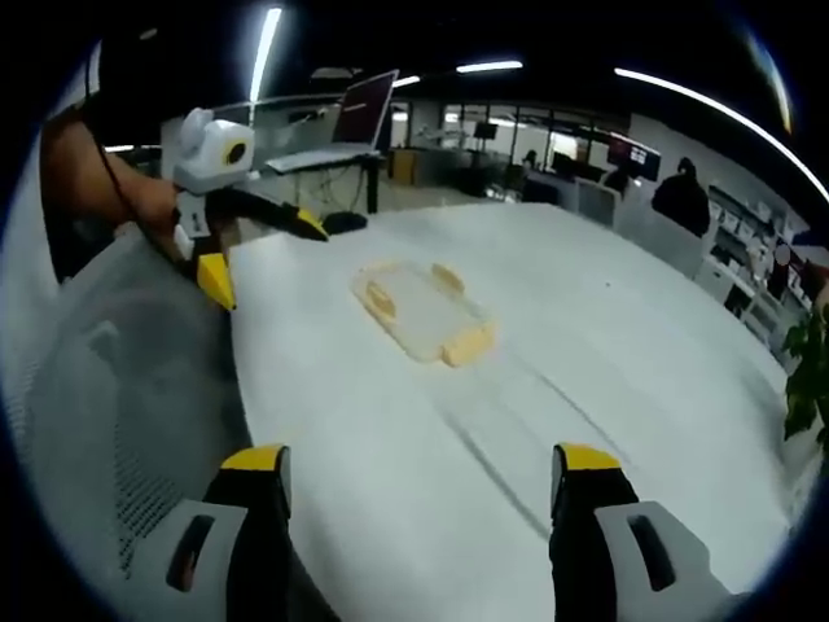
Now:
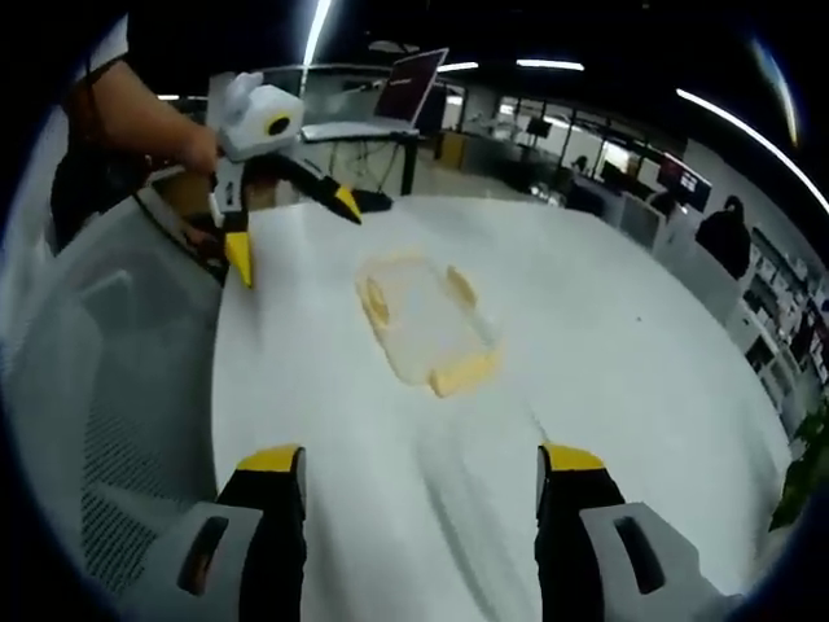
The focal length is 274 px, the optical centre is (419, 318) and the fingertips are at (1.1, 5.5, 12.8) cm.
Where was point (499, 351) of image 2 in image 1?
[492, 324]
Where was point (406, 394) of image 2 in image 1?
[421, 370]
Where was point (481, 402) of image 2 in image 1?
[489, 366]
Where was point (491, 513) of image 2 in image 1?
[523, 449]
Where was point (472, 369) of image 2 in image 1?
[474, 342]
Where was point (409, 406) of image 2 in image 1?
[427, 378]
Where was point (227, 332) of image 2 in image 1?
[242, 351]
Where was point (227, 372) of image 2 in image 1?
[251, 384]
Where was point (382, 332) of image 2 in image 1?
[389, 324]
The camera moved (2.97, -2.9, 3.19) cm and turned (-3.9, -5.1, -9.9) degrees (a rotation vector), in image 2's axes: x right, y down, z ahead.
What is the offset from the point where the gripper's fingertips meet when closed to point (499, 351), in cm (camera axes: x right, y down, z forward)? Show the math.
Match in image 1: (492, 324)
Lens distortion: small
Without the rotation = (492, 324) rotated by (3.9, 5.1, 9.9) degrees = (518, 320)
Parallax in y = 320 - 351 = -31 px
Pixels from centre = 320 - 318 = 2 px
Depth = (focal length * move down - pixels from centre * move ahead) / parallax = (274 * (-2.9) - 2 * 3.19) / (-31) = (-794.6 - 6.38) / (-31) = -800.98 / (-31) = 25.8 cm
Right of the camera: about 7.7 cm
Down from the camera: about 3.2 cm
Offset = (right, down, depth) - fingertips = (7.7, 3.2, 25.8) - (1.1, 5.5, 12.8) = (6.6, -2.3, 13.0) cm
Is that point where the fingertips would close? no
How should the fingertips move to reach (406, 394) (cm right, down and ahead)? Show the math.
Match in image 1: (421, 370)
Lens distortion: small
Without the rotation = (421, 370) rotated by (3.9, 5.1, 9.9) degrees = (438, 353)
Parallax in y = 353 - 394 = -41 px
Pixels from centre = 353 - 318 = 35 px
Depth = (focal length * move down - pixels from centre * move ahead) / parallax = (274 * (-2.9) - 35 * 3.19) / (-41) = (-794.6 - 111.65) / (-41) = -906.25 / (-41) = 22.1 cm
Right of the camera: about -1.1 cm
Down from the camera: about 6.3 cm
Offset = (right, down, depth) - fingertips = (-1.1, 6.3, 22.1) - (1.1, 5.5, 12.8) = (-2.2, 0.8, 9.3) cm
Is that point where the fingertips would close? no
